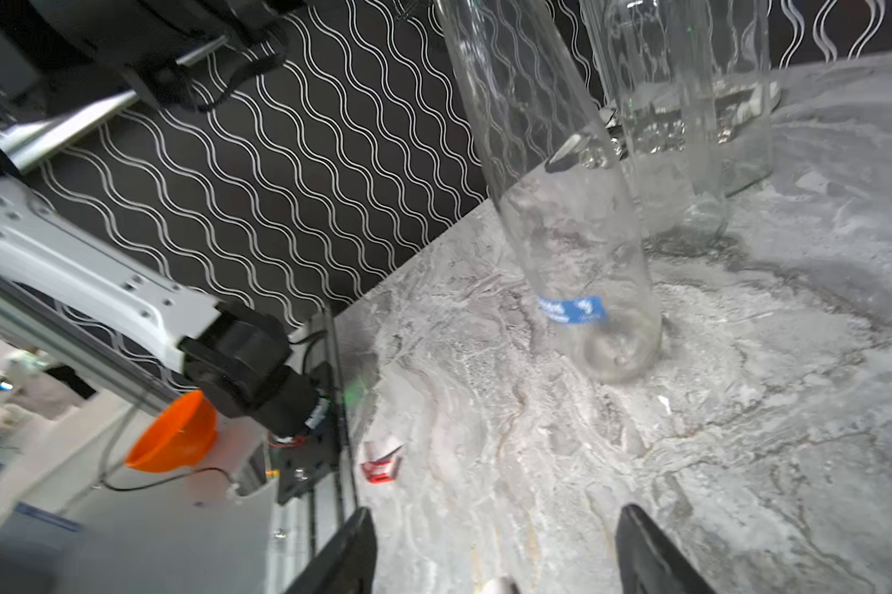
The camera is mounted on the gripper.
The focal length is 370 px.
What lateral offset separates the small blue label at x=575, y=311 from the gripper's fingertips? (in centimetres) Right by 4.4 centimetres
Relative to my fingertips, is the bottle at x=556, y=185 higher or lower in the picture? Higher
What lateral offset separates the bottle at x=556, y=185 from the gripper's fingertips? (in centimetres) Right by 2.8 centimetres
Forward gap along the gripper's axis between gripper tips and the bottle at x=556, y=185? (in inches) 5.3 inches
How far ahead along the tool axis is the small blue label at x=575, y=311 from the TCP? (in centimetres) 13.9 centimetres
